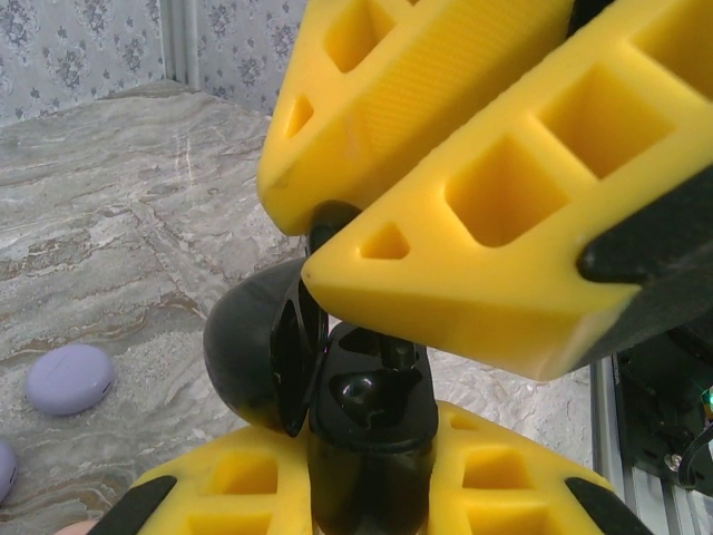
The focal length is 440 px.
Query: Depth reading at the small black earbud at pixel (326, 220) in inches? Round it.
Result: approx. 3 inches
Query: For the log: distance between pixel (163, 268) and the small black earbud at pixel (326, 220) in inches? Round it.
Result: approx. 15 inches
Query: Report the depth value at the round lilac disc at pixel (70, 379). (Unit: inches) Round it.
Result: approx. 11 inches
